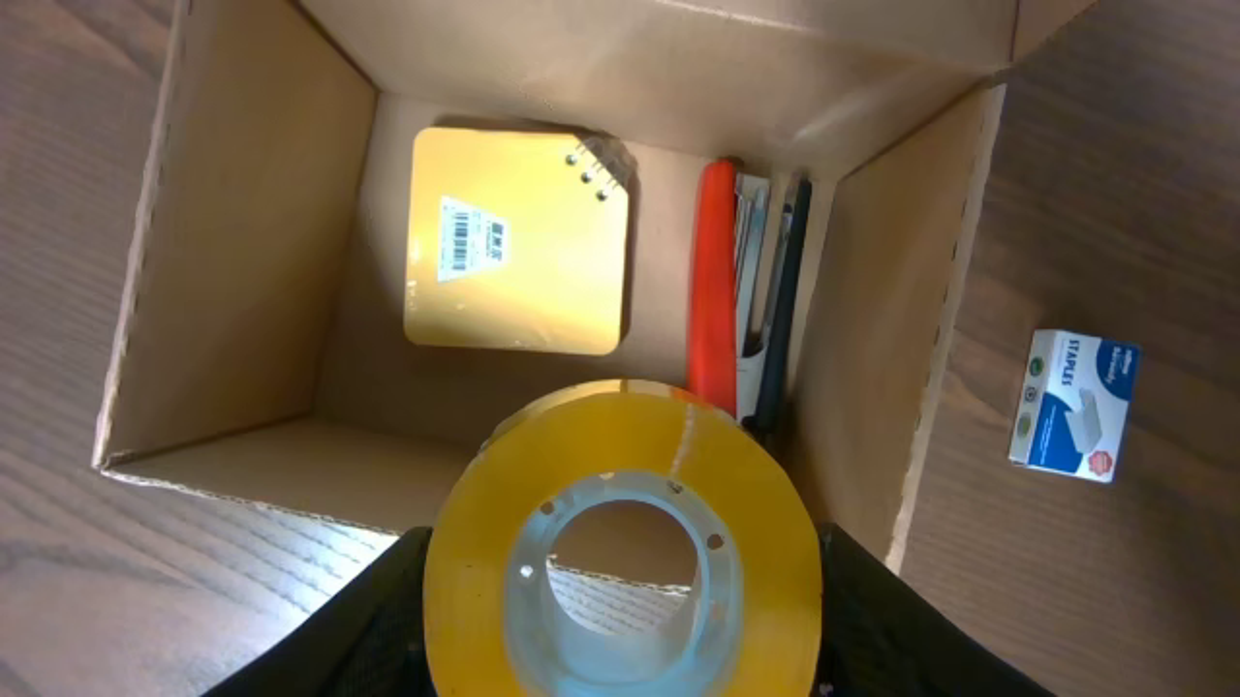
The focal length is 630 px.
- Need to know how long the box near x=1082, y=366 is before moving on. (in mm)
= 51
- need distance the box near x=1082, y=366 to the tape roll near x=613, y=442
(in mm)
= 229
